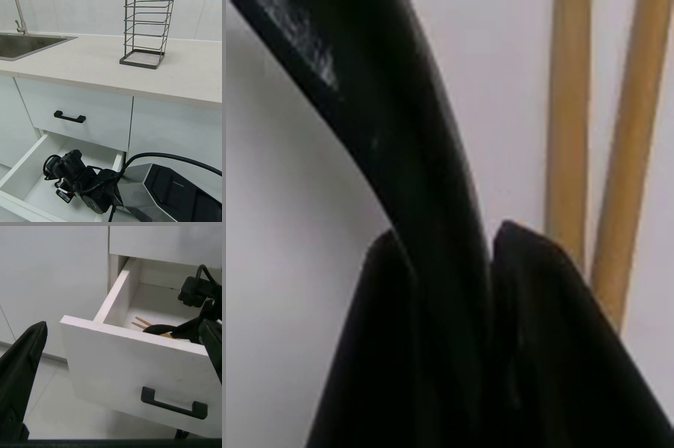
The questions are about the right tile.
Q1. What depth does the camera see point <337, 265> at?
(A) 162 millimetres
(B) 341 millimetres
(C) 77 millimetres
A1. (A)

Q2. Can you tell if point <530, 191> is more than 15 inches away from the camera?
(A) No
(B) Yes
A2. (A)

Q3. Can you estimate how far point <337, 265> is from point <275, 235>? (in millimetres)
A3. 12 millimetres

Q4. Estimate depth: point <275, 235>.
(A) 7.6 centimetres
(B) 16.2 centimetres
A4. (B)

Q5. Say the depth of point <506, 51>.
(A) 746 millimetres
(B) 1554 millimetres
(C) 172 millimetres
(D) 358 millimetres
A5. (C)

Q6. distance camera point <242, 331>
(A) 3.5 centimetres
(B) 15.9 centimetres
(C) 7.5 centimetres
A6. (B)

